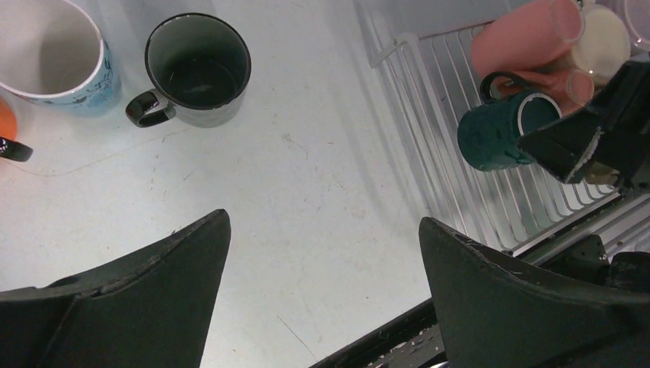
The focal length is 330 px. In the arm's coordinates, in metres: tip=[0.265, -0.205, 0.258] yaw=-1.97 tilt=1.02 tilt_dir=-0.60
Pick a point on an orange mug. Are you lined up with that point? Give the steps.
Orange mug: at (14, 151)
Where the gripper would land if lowered vertically: (258, 222)
Offset right in the image ≈ -0.205 m
Offset up in the image ≈ 0.059 m
Image right, in the arm's axes = (cos(yaw), sin(yaw)) = (cos(-1.97), sin(-1.97)) = (-0.389, -0.921)
Image up, in the arm's axes = (-sin(yaw), cos(yaw)) = (0.921, -0.389)
Move = offset right × image right + offset up × image up = -0.205 × (-0.389, -0.921) + 0.059 × (0.921, -0.389) = (0.134, 0.166) m
New position = tip + move = (0.265, -0.205) + (0.134, 0.166) = (0.399, -0.039) m
Length of the move = √(0.134² + 0.166²) = 0.213 m
Lined up (within 0.02 m)? 0.213 ≥ 0.02, so no
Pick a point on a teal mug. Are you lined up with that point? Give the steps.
Teal mug: at (504, 119)
Where the gripper would land if lowered vertically: (258, 222)
Offset right in the image ≈ 0.251 m
Offset up in the image ≈ 0.112 m
Image right, in the arm's axes = (cos(yaw), sin(yaw)) = (cos(-1.97), sin(-1.97)) = (-0.389, -0.921)
Image up, in the arm's axes = (-sin(yaw), cos(yaw)) = (0.921, -0.389)
Move = offset right × image right + offset up × image up = 0.251 × (-0.389, -0.921) + 0.112 × (0.921, -0.389) = (0.006, -0.275) m
New position = tip + move = (0.265, -0.205) + (0.006, -0.275) = (0.271, -0.480) m
Length of the move = √(0.006² + (-0.275)²) = 0.275 m
Lined up (within 0.02 m)? 0.275 ≥ 0.02, so no
